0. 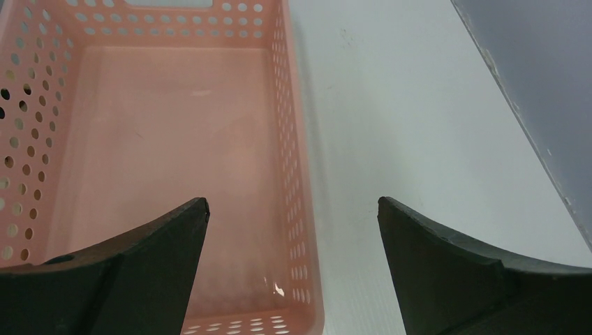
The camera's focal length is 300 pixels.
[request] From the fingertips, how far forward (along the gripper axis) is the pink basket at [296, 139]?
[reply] 7.0 centimetres
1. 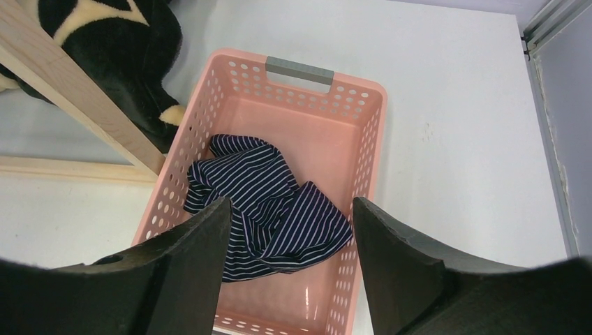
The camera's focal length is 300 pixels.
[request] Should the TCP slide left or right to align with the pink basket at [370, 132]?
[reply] right
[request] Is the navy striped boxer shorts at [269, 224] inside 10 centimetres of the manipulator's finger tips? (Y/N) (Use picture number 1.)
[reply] N
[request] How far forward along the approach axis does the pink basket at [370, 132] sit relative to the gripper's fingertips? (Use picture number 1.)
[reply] 17.8 centimetres
